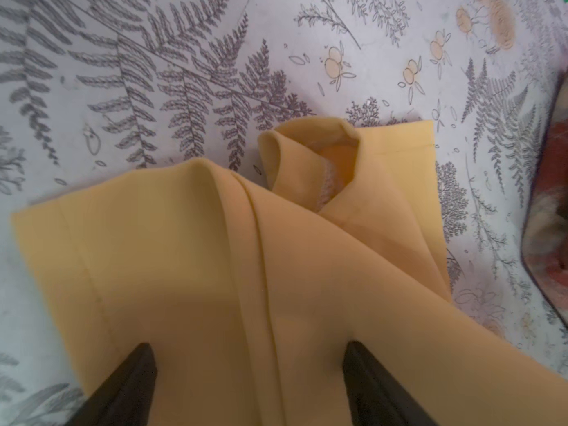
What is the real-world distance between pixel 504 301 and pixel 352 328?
7.87 inches

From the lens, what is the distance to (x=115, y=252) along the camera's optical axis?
8.2 centimetres

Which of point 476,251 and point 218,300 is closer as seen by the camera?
point 218,300

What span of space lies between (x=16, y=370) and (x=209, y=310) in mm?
61

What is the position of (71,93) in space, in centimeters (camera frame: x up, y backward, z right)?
(3.9, -8.5, -7.3)

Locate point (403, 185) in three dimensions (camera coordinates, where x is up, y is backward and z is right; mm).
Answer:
(15, -164, 65)

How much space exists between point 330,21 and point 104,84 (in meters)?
0.117

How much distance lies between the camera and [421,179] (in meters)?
0.173

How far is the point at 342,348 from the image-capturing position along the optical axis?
0.094 m

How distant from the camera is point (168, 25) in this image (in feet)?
0.336

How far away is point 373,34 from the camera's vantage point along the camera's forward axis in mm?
164

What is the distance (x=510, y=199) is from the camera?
0.241m

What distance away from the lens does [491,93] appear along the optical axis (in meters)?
0.231

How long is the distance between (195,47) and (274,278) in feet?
0.303

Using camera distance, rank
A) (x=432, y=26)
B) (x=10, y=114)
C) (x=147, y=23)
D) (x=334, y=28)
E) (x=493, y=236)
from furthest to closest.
(x=493, y=236) → (x=432, y=26) → (x=334, y=28) → (x=147, y=23) → (x=10, y=114)

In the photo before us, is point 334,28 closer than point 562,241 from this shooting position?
Yes

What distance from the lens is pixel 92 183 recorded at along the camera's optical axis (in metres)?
0.088

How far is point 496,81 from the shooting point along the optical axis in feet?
0.772

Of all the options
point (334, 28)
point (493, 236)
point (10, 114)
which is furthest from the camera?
point (493, 236)

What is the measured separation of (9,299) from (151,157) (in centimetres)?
6.1

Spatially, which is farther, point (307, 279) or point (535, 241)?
point (535, 241)

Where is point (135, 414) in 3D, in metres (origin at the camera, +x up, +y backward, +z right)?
(-0.055, -0.077, -0.043)

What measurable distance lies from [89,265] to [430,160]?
18.4 cm
